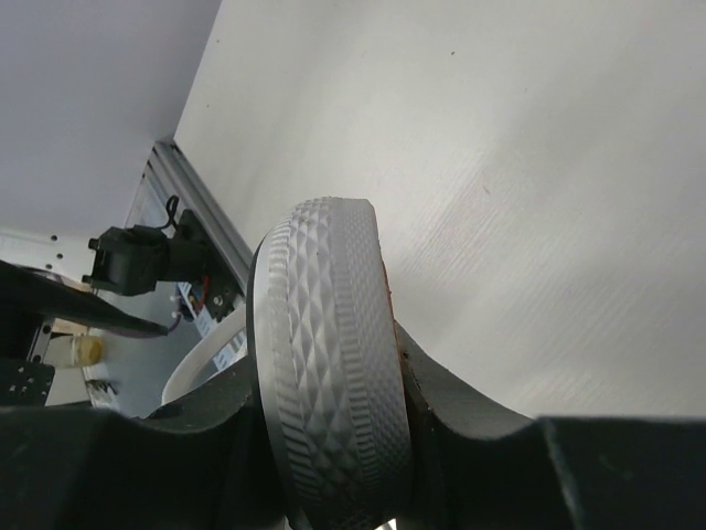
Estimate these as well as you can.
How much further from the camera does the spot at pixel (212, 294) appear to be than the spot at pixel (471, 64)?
25.7 cm
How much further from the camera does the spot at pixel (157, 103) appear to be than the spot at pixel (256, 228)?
19.9 cm
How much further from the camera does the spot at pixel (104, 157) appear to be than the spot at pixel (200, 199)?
10.1 cm
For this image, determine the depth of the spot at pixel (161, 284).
74.2 cm
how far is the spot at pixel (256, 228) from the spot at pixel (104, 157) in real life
41.0 cm
